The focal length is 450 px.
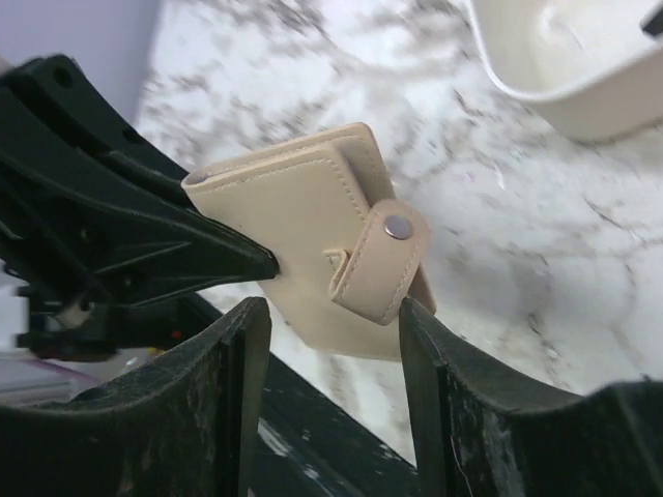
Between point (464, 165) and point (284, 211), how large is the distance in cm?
16.4

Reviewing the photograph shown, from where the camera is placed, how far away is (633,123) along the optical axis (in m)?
0.215

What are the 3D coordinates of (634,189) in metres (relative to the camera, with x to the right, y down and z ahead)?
(0.155, -0.030, 0.223)

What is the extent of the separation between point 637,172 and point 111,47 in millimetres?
687

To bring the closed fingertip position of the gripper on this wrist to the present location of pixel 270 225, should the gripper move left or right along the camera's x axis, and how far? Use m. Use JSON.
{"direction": "left", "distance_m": 0.024}

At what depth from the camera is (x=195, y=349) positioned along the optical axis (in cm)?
10.0

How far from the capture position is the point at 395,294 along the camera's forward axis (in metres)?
0.157

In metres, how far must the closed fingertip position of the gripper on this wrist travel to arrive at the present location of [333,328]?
0.061

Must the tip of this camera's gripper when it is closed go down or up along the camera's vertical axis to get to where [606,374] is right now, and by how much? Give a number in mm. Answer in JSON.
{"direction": "down", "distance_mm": 45}

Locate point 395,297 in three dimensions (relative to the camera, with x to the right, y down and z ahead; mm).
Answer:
(22, 17, 157)

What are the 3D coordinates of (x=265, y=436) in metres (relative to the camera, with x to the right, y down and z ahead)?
(-0.058, 0.168, 0.400)

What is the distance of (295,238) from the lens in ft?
0.590

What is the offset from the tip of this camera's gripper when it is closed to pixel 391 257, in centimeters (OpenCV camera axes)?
(2.0, -1.7, 0.5)

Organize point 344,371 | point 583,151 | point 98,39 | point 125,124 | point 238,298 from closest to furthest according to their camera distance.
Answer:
point 125,124 → point 583,151 → point 344,371 → point 238,298 → point 98,39

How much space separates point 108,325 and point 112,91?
1.304ft

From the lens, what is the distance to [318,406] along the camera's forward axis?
0.364 metres

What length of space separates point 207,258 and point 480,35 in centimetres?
15.8

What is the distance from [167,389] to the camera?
75 millimetres

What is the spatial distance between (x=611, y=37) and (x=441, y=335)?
0.743 feet

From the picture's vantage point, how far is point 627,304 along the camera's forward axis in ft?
0.724

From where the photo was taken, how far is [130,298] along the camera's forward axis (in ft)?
0.693

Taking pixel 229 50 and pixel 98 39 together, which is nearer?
pixel 229 50

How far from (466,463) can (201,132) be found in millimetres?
528

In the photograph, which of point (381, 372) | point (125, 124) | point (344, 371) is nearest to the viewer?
point (125, 124)

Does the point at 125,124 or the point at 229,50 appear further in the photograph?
the point at 229,50

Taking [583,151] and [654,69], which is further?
[583,151]

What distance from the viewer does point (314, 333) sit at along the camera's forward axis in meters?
0.216
